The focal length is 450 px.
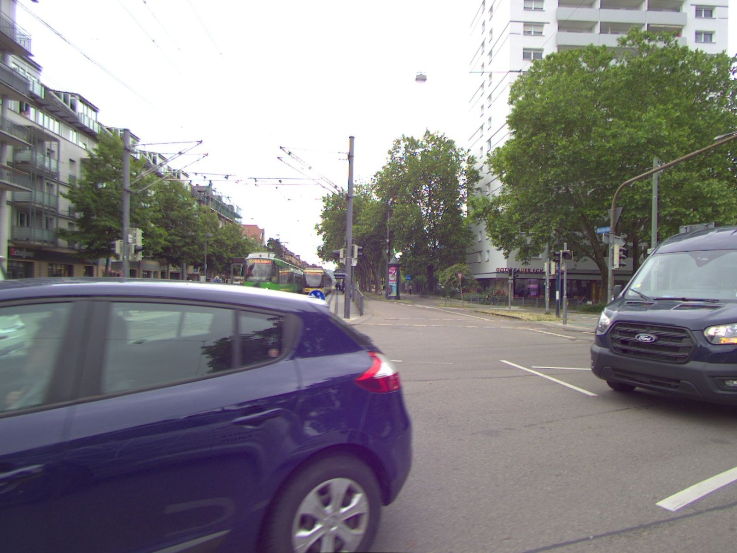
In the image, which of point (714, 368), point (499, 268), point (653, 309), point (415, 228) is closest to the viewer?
point (714, 368)

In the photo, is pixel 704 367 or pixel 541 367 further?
pixel 541 367

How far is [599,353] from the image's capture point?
19.2 feet

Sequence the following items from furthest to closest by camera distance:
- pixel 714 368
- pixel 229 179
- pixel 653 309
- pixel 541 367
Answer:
pixel 229 179 > pixel 541 367 > pixel 653 309 > pixel 714 368

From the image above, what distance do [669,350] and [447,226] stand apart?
54.7m

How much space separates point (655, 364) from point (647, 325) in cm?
47

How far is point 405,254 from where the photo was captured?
58746 mm

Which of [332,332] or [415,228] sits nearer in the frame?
[332,332]

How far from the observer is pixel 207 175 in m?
19.5

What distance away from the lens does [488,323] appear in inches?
747

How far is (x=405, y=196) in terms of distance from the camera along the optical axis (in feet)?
194

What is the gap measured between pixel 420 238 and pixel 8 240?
42.5 metres

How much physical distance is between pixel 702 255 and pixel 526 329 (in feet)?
35.3

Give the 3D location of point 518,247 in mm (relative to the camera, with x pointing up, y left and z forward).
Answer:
(2642, -14413, 43868)

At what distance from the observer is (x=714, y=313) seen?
5.01 metres

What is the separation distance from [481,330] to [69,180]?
3429 cm

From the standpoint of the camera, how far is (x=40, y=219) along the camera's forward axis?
36504mm

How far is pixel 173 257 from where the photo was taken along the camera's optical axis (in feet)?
175

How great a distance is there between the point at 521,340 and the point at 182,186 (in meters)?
50.8

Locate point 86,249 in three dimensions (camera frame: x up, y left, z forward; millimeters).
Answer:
(2170, 23242, 37033)

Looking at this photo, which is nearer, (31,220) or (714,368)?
(714,368)

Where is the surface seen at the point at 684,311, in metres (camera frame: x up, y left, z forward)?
(-0.40, -3.79, 5.50)

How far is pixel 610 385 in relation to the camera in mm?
6814
